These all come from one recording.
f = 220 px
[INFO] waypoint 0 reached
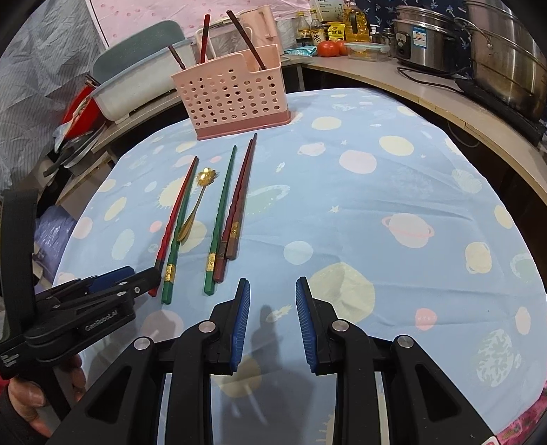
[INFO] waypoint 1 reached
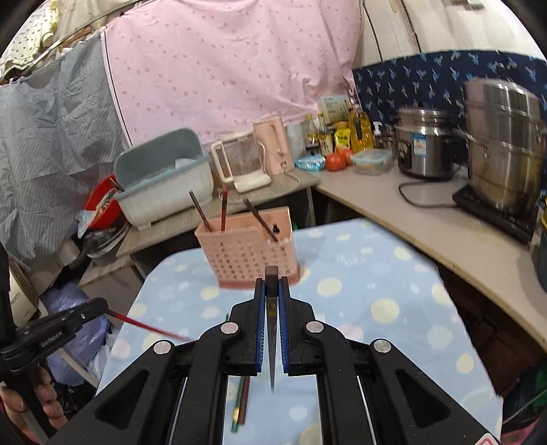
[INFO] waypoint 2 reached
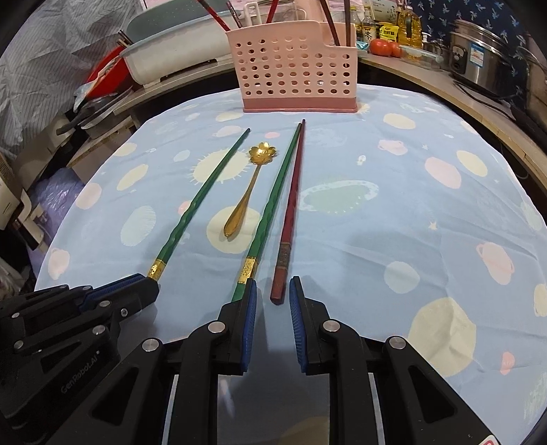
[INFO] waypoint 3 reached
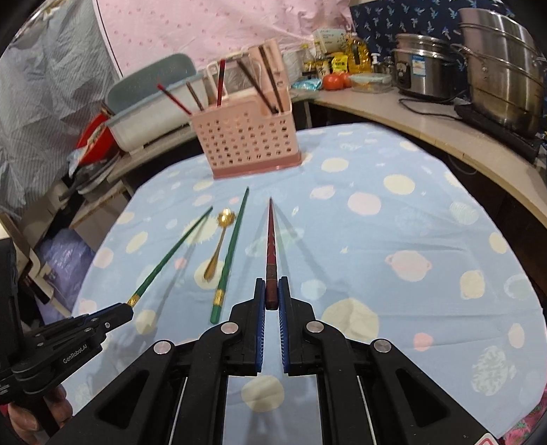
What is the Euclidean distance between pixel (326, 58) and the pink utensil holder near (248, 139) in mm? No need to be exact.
895
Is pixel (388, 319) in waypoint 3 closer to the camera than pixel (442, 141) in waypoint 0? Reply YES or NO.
YES
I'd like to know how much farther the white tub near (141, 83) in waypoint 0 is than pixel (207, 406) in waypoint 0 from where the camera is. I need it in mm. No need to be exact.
478
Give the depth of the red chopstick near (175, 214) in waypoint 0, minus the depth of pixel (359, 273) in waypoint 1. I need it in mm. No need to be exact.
-163
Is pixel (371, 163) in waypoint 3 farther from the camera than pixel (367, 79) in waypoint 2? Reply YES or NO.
NO
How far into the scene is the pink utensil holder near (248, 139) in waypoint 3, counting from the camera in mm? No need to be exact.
371
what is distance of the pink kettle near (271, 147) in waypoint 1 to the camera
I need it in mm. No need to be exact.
878
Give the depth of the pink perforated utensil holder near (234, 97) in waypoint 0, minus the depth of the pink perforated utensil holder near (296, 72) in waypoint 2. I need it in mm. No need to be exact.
60
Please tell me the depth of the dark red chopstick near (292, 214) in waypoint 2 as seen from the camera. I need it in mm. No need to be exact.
160
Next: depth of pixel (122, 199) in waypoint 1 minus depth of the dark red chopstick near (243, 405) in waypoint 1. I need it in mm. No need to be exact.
439
